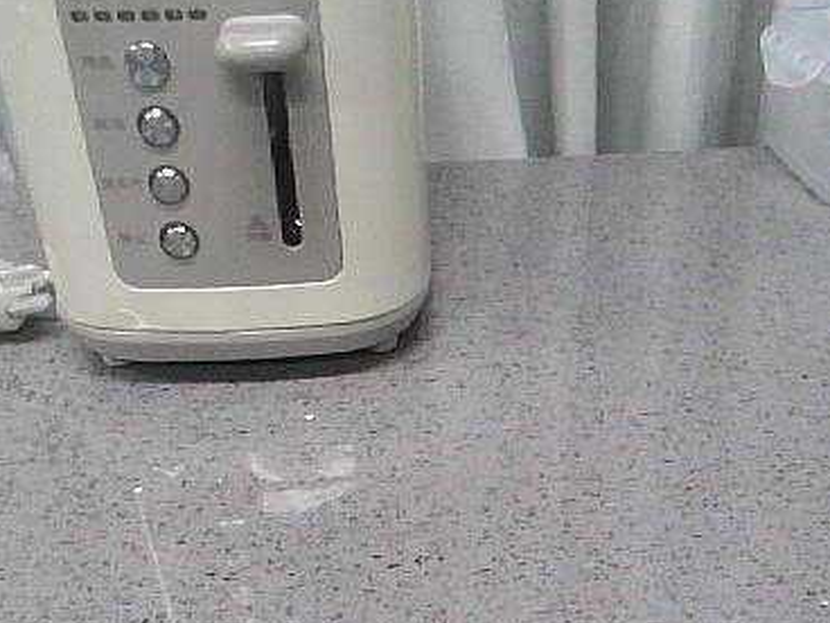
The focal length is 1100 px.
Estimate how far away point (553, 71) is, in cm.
65.0
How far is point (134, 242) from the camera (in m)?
0.40
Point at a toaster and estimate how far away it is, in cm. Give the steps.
Location: (219, 138)
Opposite edges: (23, 173), (422, 173)
Apparent size = 422 − 23 = 399 px
Actual size ≈ 14.3 cm
Depth = focal length × actual size ÷ apparent size = 1100 × 14.3 ÷ 399 = 39.4 cm
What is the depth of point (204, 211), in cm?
39.8
